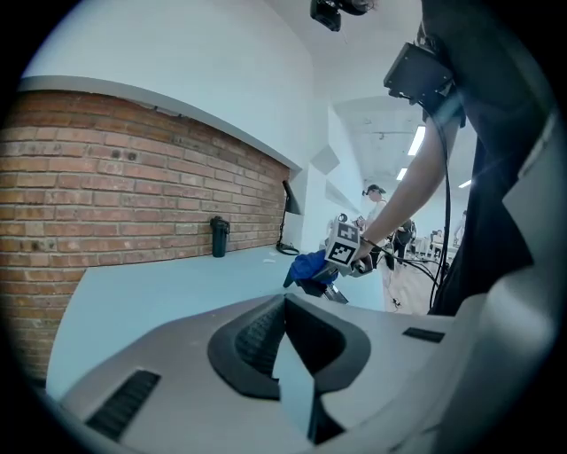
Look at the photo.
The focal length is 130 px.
Prompt: Next: the surface at <259, 277> or the surface at <359, 137>, which is closer to the camera?
Response: the surface at <259, 277>

Prompt: distance from the surface at <259, 277> to the surface at <317, 258>?
Response: 27.0 cm

Prompt: hey which is further back, the surface at <296, 171> or the surface at <206, 220>
Response: the surface at <296, 171>

Prompt: How far into the scene is the surface at <266, 227>, counting from the camera?
Response: 101.7 cm

Prompt: I'm trying to tell which is farther from the camera, the surface at <317, 258> or the surface at <166, 246>.
Response: the surface at <166, 246>

